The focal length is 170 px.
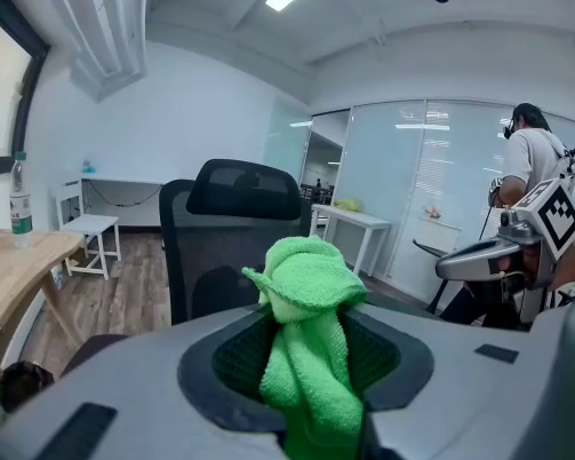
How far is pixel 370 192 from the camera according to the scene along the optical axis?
7.196ft

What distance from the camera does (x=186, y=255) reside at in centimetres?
47.2

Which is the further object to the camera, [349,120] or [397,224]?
[349,120]

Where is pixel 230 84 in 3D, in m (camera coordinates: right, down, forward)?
(-0.892, -2.115, 1.996)

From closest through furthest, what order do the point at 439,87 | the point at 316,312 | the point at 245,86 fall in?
the point at 316,312 → the point at 439,87 → the point at 245,86

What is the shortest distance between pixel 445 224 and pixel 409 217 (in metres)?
0.79

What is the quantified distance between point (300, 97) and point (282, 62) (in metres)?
0.73

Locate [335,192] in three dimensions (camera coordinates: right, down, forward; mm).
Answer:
(780, -608, 2685)

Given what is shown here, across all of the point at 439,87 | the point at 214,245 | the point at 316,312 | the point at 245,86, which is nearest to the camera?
the point at 316,312

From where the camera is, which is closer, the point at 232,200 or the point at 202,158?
the point at 232,200

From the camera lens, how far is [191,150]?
6.767 ft

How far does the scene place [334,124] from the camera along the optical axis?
271.3 centimetres

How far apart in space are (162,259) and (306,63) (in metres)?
4.00

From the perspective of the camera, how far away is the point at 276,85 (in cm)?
236.7

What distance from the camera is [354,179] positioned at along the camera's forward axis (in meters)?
2.38

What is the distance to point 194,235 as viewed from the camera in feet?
1.61

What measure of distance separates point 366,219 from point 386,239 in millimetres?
503

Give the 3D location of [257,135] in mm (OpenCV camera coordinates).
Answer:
(-500, -1506, 2527)

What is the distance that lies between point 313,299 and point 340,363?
4.8 cm

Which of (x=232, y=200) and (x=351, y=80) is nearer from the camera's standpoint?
(x=232, y=200)

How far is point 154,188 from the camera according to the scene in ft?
6.38

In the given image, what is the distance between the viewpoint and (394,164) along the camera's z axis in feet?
6.18

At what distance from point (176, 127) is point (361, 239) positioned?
2.92m
